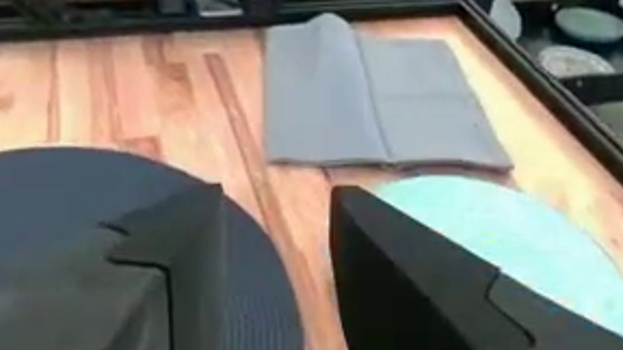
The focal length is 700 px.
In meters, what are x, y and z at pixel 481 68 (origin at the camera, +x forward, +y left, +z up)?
(0.816, -0.188, 0.123)

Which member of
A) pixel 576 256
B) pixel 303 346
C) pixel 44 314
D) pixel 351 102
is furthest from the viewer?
pixel 351 102

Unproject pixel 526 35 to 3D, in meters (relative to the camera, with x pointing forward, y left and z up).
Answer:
(2.188, -0.640, 0.426)

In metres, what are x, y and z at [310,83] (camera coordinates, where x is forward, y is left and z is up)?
(0.748, 0.003, 0.098)

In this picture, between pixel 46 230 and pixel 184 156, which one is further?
pixel 184 156

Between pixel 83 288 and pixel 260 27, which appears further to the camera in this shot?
pixel 260 27

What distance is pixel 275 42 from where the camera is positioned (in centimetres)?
80.6

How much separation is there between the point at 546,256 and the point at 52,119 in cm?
44.8

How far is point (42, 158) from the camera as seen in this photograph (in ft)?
1.96

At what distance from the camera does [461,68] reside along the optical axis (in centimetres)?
81.1

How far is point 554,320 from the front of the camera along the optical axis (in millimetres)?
71

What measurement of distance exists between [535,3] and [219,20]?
1.70 m

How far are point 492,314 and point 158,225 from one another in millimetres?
40

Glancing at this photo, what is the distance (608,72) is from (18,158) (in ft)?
5.86

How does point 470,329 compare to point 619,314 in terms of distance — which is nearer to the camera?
point 470,329

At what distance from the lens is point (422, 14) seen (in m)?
0.90

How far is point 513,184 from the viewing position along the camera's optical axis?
666mm

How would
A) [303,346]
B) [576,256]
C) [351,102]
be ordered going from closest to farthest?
[303,346] < [576,256] < [351,102]

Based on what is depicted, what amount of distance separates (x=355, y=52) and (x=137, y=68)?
247mm

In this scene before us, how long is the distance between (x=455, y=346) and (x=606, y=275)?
0.56 meters

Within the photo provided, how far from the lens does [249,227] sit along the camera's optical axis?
1.865ft

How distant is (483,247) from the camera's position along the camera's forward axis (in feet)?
1.93

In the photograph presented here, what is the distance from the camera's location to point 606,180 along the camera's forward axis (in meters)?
0.69
